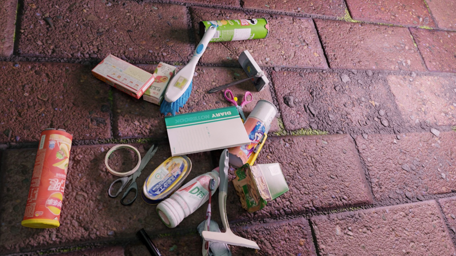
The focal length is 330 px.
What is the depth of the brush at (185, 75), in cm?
95.2
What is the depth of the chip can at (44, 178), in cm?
73.3
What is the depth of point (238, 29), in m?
1.050
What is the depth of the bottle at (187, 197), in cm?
82.2
